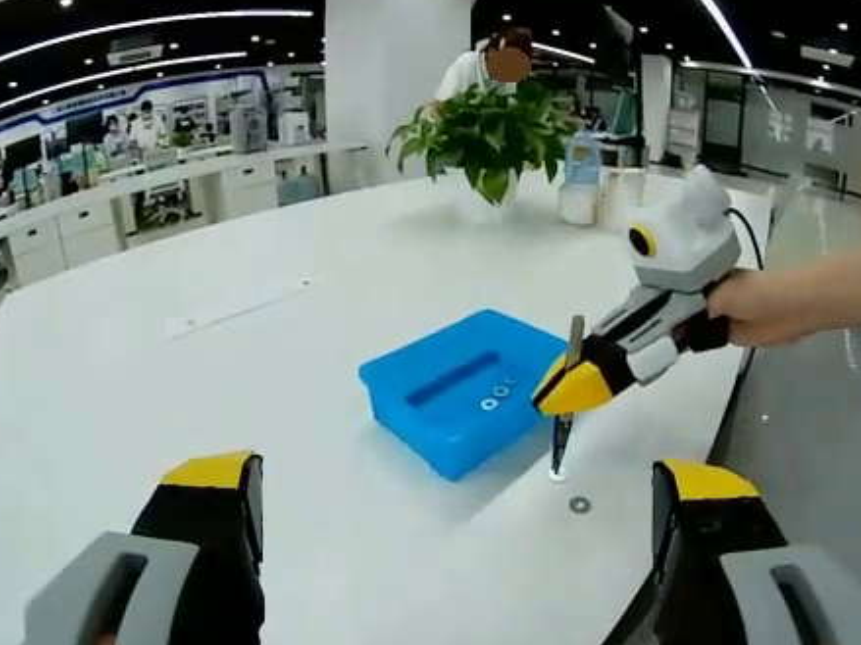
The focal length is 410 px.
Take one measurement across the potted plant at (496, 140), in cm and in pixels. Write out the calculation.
Actual size ≈ 34.5 cm
Edge pixels: (426, 169), (570, 112)
Size in pixels = √((570 - 426)² + (169 - 112)²) = 155 px
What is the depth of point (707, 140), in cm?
517.0
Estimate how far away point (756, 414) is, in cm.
31.9
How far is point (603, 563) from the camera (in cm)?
20.9
